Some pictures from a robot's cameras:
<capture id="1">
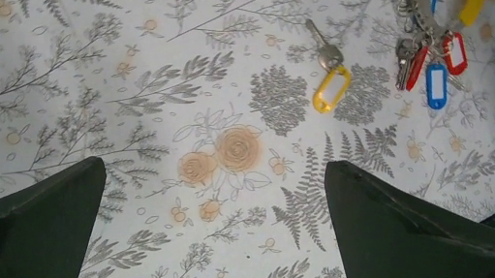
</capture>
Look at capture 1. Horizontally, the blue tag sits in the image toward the right.
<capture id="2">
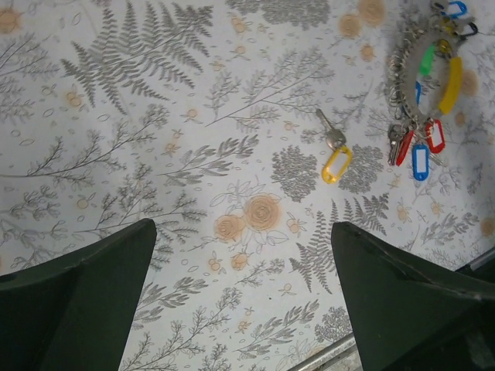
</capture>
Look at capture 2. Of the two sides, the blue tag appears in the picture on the right.
